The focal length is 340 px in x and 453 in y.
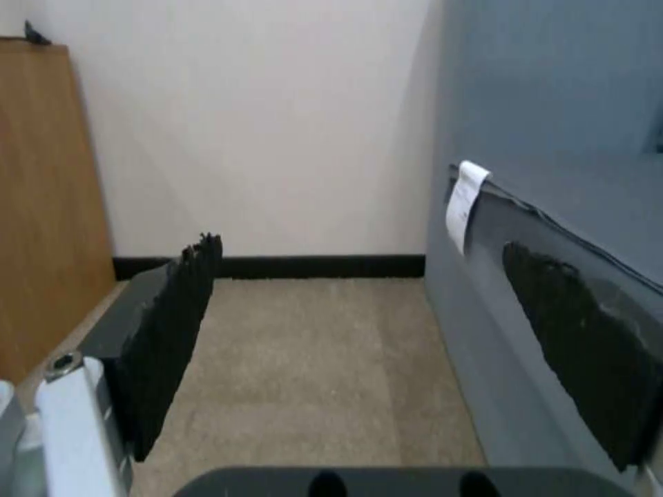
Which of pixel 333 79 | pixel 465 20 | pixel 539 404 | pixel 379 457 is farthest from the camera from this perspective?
pixel 333 79

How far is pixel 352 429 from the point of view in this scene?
535 millimetres

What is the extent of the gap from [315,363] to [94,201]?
623mm

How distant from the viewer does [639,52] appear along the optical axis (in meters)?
0.58

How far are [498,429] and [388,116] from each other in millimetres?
564

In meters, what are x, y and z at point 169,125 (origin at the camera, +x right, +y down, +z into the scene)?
(-0.391, -0.226, 0.810)

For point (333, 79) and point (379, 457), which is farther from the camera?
point (333, 79)

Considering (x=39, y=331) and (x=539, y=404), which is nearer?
(x=539, y=404)

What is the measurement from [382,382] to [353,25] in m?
0.57

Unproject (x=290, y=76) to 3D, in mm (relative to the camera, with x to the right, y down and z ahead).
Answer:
(-95, -302, 778)

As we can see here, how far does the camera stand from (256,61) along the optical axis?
2.527 ft

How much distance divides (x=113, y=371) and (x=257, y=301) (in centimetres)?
77.4

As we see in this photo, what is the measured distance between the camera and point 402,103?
793 millimetres

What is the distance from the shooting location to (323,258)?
897mm

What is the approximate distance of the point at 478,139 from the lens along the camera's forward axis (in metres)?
0.63

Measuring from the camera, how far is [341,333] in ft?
2.40

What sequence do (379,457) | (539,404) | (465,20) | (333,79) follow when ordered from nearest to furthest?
(539,404)
(379,457)
(465,20)
(333,79)

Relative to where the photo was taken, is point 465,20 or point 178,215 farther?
point 178,215

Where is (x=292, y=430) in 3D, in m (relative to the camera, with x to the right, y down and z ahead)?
(-0.062, 0.216, 0.536)

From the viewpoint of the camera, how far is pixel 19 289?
2.037ft

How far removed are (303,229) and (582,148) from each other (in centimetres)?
60.5

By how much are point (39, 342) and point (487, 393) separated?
809mm

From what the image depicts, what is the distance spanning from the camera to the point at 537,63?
601 millimetres
